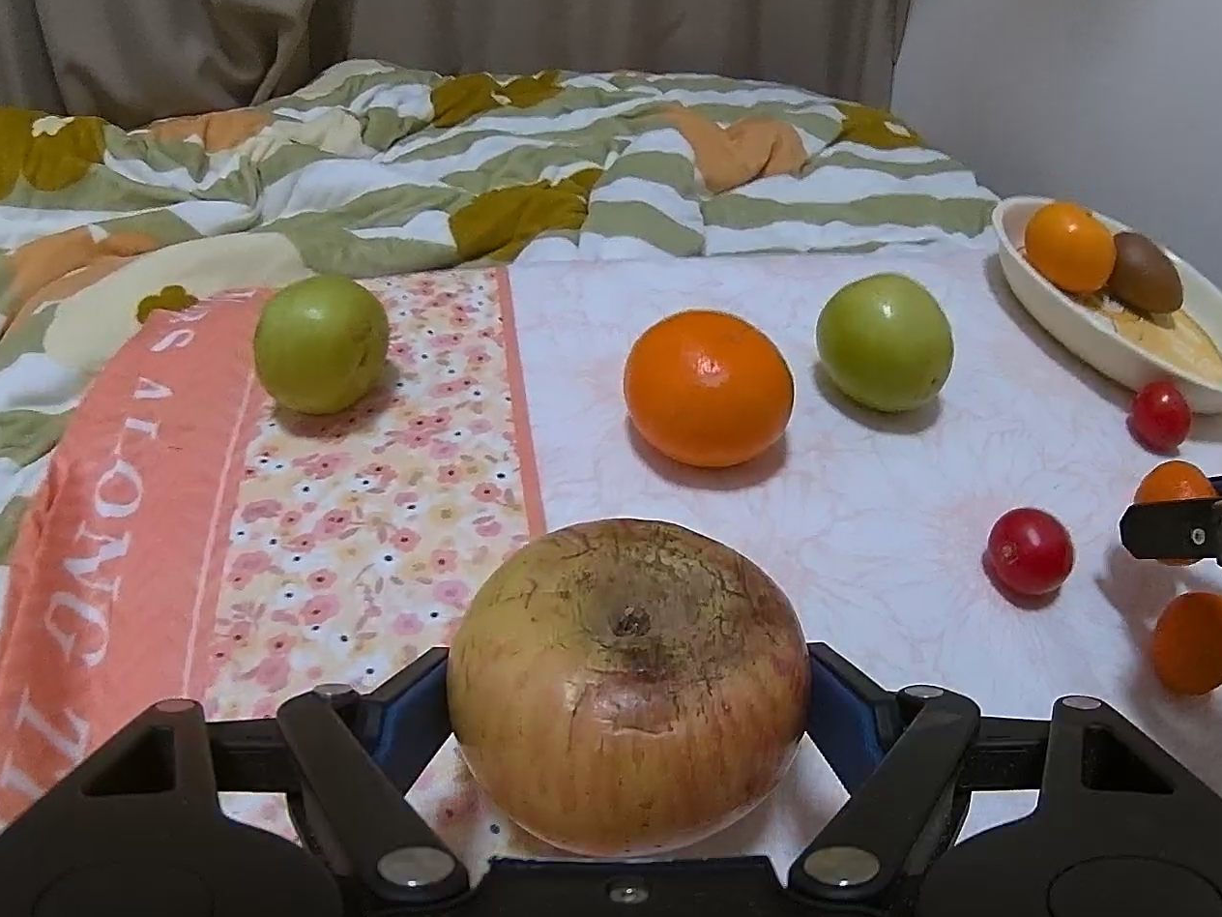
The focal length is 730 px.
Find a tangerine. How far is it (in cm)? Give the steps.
Location: (709, 386)
Edge pixels: (624, 388), (793, 388)
Size in pixels = 793 - 624 = 169 px
Physical size ≈ 5.7 cm
Distance = focal length × physical size / size in pixels = 730 × 5.7 / 169 = 24.6 cm
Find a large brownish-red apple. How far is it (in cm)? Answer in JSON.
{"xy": [628, 669], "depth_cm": 11.6}
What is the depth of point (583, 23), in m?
1.194
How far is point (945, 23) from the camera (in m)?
1.046
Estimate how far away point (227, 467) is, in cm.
23.9
